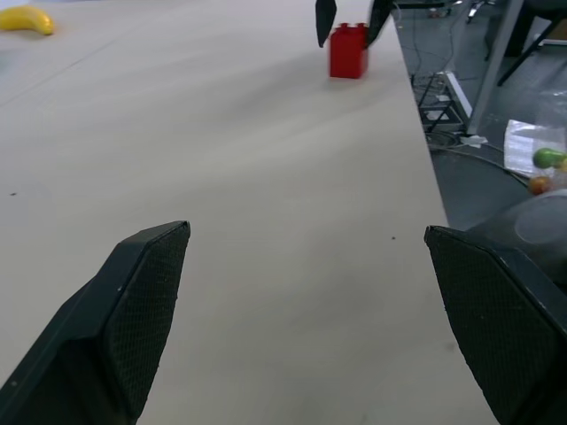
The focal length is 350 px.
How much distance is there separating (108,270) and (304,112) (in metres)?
0.248

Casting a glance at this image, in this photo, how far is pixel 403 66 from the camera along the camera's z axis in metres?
0.351

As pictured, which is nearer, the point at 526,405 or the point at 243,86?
the point at 526,405

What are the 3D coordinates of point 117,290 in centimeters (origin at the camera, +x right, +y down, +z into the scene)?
(-3.0, 1.4, 6.3)

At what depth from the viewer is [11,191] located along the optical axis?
240mm

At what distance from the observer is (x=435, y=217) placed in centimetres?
18.4

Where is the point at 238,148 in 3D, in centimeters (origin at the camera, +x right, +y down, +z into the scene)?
(-3.2, -4.8, 25.5)

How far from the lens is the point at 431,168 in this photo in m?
0.220

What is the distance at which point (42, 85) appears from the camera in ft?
1.336

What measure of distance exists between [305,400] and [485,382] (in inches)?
2.06

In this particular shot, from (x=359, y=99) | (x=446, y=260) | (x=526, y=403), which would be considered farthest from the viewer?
(x=359, y=99)

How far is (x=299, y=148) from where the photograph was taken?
0.248 metres

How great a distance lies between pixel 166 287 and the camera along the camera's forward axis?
81 millimetres

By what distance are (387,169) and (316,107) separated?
0.342 ft

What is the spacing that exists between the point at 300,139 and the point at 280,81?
11.8cm

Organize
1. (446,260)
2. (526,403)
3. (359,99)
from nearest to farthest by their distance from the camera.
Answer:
1. (526,403)
2. (446,260)
3. (359,99)

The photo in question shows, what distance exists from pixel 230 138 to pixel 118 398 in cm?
22.5

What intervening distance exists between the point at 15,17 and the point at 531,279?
71.8cm

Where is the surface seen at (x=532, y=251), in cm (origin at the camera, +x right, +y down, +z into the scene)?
(26.8, 4.1, 37.0)

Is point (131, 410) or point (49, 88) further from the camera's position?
point (49, 88)

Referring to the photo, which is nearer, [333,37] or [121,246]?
[121,246]

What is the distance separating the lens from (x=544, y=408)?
0.061 metres

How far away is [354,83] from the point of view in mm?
328
